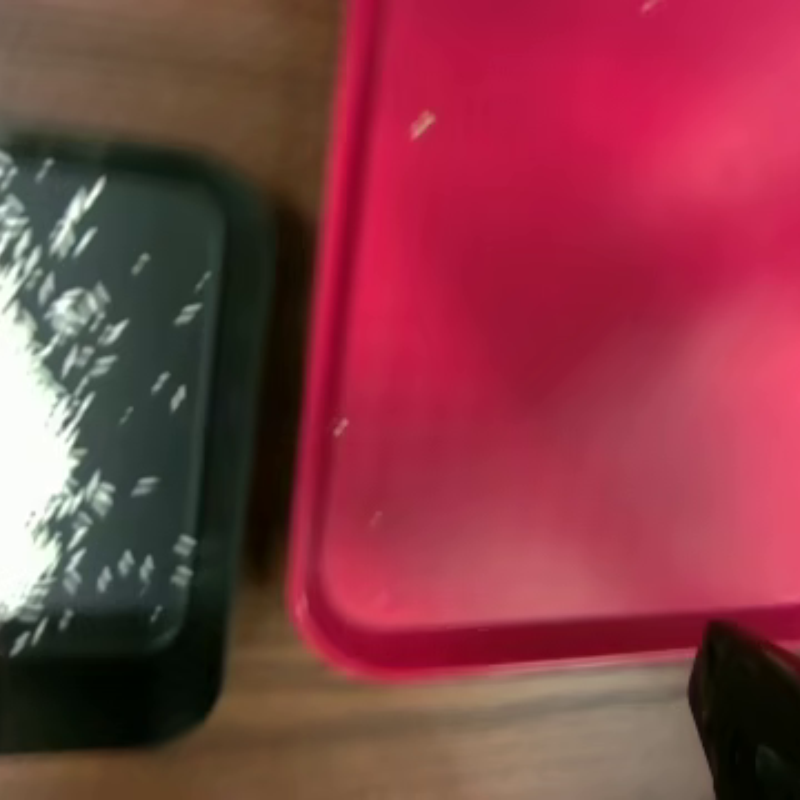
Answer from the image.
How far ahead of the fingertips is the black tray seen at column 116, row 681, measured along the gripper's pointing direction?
5 in
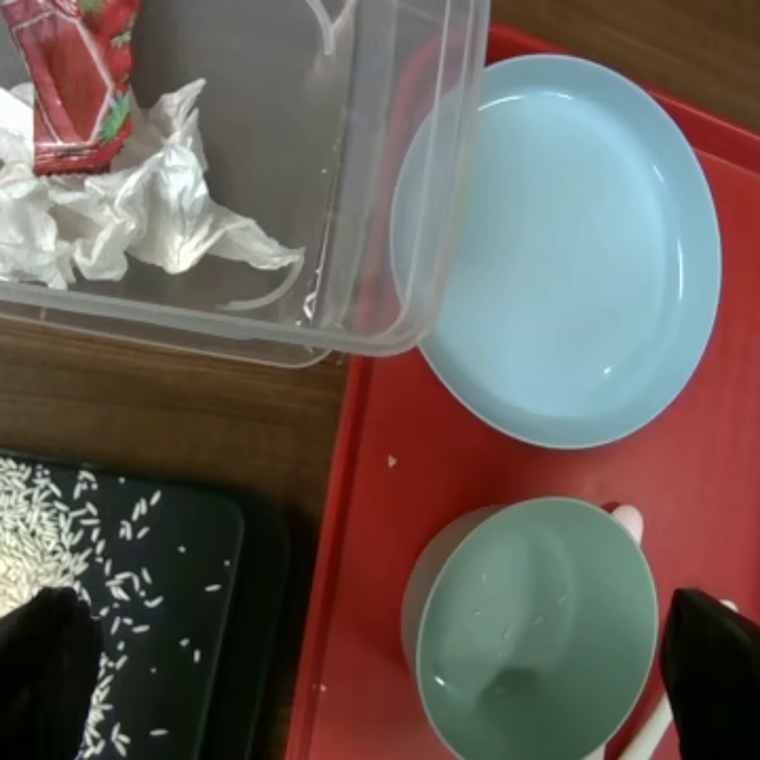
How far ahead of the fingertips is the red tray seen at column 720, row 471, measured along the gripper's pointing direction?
10 in
